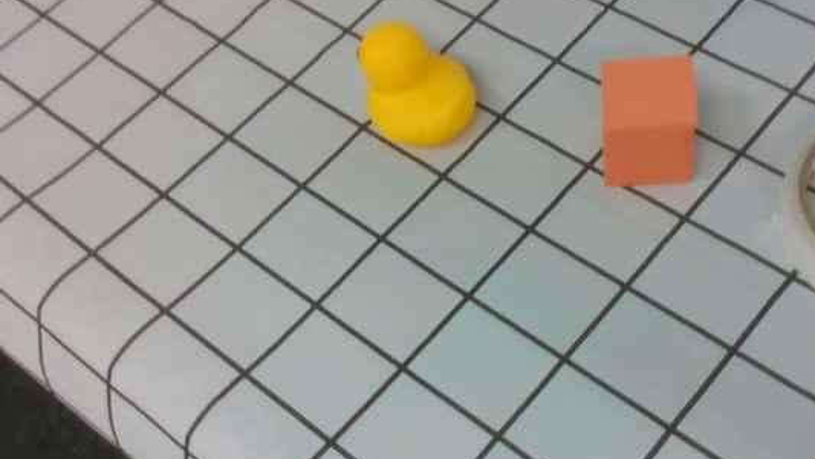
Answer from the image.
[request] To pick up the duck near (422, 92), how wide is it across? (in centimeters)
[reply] Around 5 cm, I'd say.
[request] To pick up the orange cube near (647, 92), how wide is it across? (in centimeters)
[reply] Around 3 cm, I'd say.
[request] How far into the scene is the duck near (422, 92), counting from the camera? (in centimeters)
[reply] I'd estimate 40 cm.
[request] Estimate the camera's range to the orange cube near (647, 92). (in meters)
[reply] Its depth is about 0.36 m.
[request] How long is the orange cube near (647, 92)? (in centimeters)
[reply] It's about 5 cm long.
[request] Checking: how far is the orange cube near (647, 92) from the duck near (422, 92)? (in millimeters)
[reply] roughly 97 mm
